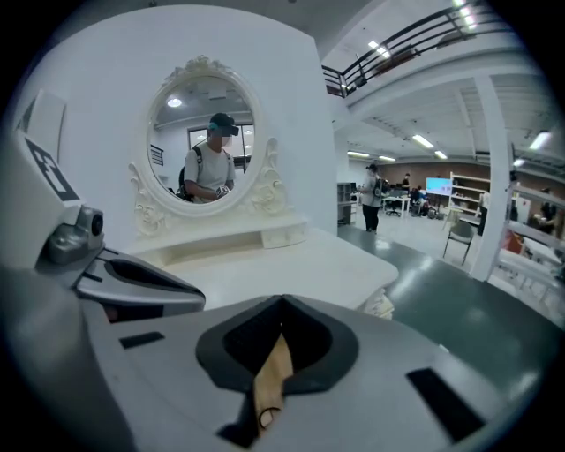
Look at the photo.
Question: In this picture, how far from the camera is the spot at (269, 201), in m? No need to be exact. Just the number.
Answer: 0.54

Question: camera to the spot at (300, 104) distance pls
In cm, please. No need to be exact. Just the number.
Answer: 50

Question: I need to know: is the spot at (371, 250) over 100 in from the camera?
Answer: No

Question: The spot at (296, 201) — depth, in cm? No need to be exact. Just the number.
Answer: 61

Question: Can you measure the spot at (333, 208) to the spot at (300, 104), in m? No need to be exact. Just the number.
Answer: 0.56

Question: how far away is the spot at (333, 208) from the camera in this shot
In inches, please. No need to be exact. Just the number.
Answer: 28

